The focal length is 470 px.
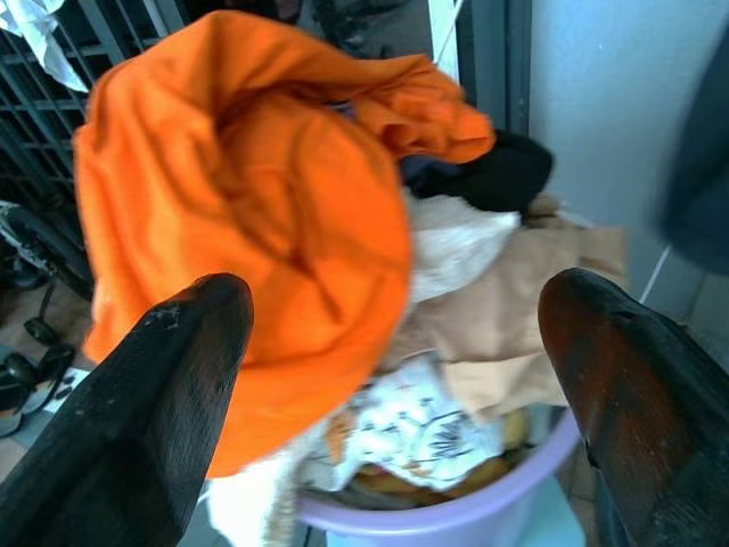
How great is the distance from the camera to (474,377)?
291 millimetres

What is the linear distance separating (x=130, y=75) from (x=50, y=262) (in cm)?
119.7

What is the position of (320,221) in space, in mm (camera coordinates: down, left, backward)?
(-30, 28, -268)

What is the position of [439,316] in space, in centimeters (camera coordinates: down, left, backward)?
(2.9, -4.6, -31.0)

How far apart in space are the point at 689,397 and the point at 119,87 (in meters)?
0.280

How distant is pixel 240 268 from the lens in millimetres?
234

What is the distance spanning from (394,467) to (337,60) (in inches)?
10.71

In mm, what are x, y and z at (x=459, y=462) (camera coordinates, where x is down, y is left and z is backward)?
(122, -58, -298)

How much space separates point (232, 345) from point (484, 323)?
0.233 metres

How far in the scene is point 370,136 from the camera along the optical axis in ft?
0.957

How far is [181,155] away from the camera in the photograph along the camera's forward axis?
9.41 inches

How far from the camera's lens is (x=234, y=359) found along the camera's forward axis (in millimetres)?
96

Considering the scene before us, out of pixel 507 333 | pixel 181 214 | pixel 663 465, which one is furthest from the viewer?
pixel 507 333

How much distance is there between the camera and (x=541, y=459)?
0.970 ft

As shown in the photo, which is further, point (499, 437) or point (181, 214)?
point (499, 437)

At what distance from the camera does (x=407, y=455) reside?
0.307 meters

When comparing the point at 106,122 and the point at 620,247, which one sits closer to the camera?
the point at 106,122

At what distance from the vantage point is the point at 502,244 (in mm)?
308

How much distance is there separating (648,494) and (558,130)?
810 millimetres

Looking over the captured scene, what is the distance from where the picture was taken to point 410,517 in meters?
0.283

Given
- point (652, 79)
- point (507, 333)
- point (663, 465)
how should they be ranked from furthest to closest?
point (652, 79) > point (507, 333) > point (663, 465)

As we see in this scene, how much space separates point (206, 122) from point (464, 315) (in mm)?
193

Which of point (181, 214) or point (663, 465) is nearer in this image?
point (663, 465)
